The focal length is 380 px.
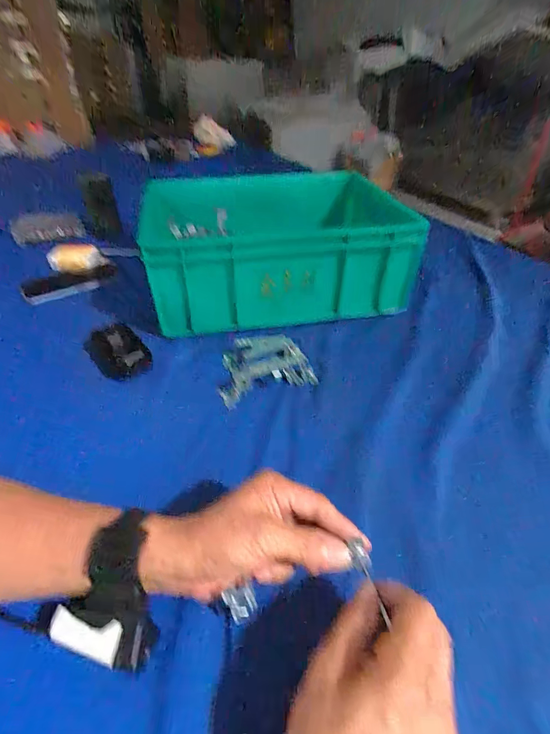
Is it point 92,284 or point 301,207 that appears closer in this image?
point 92,284

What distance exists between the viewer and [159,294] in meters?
0.540

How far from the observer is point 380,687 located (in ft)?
0.644

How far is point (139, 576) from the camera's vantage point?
0.274m

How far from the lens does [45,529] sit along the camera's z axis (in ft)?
0.946

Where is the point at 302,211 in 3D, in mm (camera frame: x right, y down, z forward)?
(56, -313, 772)

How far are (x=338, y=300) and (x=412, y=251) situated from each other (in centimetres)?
12.8

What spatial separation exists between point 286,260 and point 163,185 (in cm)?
33.4

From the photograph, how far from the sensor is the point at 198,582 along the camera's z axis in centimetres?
26.9

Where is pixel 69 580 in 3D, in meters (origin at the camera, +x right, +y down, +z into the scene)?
(-0.151, 0.157, 0.280)

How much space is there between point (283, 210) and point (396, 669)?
736 mm

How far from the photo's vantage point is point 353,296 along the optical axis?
1.969ft

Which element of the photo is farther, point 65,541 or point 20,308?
point 20,308

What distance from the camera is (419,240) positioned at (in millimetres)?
544

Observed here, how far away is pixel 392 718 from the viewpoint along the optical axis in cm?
18.8

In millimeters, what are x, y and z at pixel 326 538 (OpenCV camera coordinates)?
(37, 122, 271)

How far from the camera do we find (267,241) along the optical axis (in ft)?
1.650

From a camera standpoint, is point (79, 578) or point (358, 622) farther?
point (79, 578)

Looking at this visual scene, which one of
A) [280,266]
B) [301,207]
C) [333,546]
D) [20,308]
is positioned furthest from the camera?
[301,207]

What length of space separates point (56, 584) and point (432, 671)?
0.845 feet

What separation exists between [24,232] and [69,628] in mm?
815

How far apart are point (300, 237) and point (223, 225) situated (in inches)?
13.16

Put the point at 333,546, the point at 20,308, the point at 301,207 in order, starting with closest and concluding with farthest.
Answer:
the point at 333,546, the point at 20,308, the point at 301,207
